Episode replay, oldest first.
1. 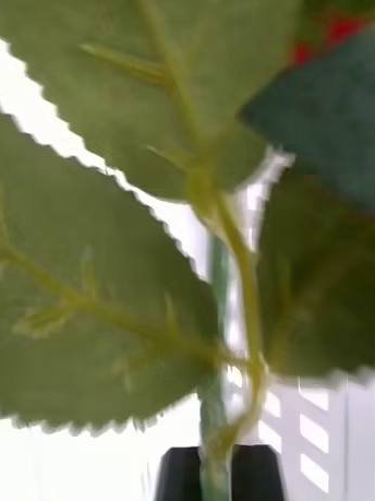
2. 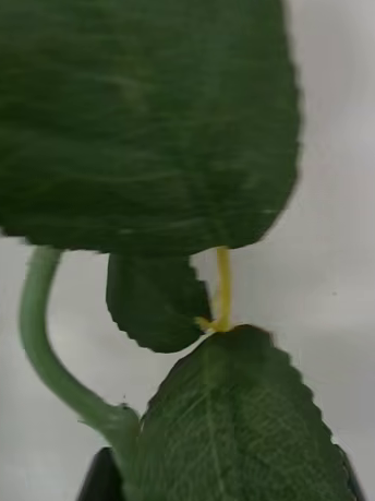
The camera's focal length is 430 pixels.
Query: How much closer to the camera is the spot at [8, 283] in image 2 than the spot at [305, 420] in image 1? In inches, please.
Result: 4.8 inches
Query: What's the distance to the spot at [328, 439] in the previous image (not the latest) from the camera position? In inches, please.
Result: 8.9 inches
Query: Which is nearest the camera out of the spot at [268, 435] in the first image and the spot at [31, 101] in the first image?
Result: the spot at [31, 101] in the first image
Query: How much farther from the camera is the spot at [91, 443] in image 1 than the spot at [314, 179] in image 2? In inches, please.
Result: 5.8 inches
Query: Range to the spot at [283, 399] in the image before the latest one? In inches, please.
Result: 10.1 inches
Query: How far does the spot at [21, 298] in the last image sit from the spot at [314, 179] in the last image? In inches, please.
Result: 3.3 inches
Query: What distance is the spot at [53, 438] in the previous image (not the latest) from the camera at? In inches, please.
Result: 9.6 inches
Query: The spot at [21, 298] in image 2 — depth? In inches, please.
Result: 4.7 inches
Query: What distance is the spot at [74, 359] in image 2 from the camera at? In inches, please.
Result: 4.7 inches
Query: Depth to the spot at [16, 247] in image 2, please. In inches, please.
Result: 4.7 inches
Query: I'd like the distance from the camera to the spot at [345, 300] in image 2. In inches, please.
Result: 4.3 inches
